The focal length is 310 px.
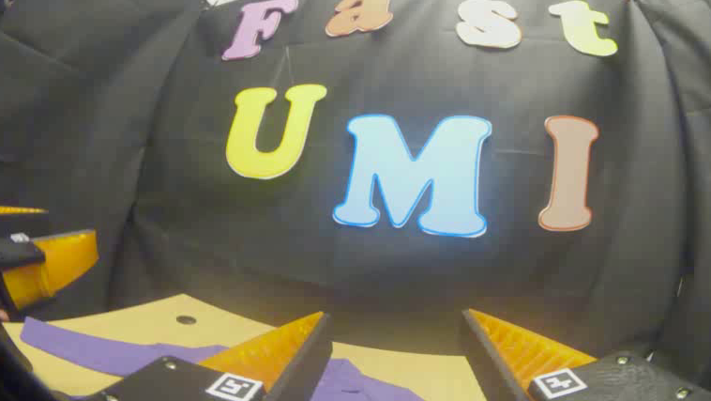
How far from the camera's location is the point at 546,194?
1.931ft

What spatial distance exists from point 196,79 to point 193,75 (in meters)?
0.03

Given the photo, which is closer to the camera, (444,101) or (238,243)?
(444,101)

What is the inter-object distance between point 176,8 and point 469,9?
1.26 m

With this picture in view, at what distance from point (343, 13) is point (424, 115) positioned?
20.51 inches

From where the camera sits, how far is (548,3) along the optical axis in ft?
2.06

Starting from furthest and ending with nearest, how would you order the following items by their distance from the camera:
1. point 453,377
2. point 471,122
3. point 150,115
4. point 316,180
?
point 150,115 → point 316,180 → point 471,122 → point 453,377

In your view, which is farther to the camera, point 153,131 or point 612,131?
point 153,131

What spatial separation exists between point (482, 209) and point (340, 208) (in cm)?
32.8

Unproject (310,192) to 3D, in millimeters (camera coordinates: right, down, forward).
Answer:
(-111, -22, 738)

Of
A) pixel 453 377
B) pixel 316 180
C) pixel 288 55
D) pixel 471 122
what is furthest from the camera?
pixel 288 55

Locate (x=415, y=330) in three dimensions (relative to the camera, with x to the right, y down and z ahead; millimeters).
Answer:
(131, 352, 646)

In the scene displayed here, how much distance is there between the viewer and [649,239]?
0.46 meters

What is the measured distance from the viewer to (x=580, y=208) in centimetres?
56.5

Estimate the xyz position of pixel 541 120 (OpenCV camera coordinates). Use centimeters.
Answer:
(44.8, -21.5, 60.3)

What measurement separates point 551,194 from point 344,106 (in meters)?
0.57

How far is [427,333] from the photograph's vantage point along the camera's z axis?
639 mm

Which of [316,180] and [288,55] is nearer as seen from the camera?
[316,180]

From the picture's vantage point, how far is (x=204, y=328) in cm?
61.8

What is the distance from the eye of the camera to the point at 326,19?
819 mm

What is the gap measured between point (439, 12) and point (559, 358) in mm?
984

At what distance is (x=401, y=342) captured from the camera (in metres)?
0.65

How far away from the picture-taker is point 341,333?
2.250 feet
